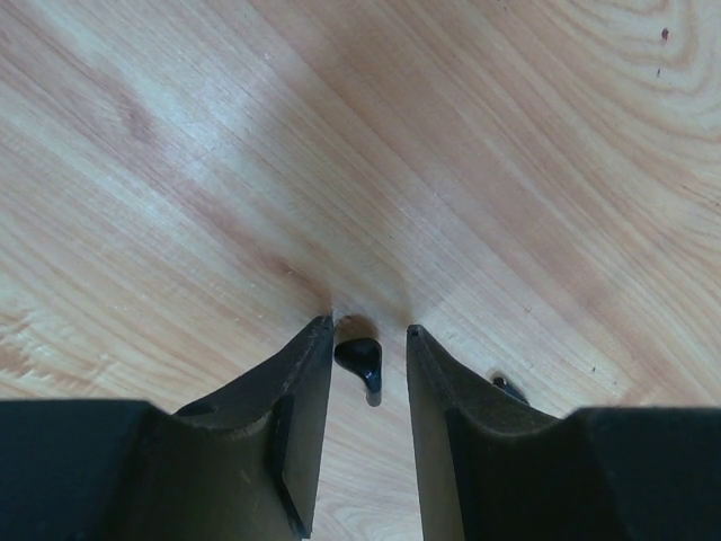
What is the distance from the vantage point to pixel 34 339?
0.142 m

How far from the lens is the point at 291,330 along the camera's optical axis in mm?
151

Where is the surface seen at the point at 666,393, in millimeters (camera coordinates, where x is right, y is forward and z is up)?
(128, 186, -51)

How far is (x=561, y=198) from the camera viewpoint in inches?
5.46

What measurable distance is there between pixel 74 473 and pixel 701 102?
168 millimetres

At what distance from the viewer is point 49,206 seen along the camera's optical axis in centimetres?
12.3

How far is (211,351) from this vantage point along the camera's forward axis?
0.151m

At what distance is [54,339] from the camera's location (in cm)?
14.3

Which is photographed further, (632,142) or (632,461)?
(632,142)

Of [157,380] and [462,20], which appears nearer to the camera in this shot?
[462,20]

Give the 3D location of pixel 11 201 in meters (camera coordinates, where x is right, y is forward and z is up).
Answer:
(-0.099, 0.121, 0.020)

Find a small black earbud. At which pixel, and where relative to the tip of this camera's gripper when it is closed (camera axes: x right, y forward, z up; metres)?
[361, 361], offset (-0.001, 0.003, -0.011)

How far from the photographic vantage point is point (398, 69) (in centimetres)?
11.6

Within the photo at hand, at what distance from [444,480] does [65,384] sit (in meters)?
0.146

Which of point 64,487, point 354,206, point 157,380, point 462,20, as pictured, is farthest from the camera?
point 157,380

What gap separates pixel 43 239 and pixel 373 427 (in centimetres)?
13.1

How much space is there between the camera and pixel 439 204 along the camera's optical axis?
135mm

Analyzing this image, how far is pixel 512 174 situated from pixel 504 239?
2.2 centimetres
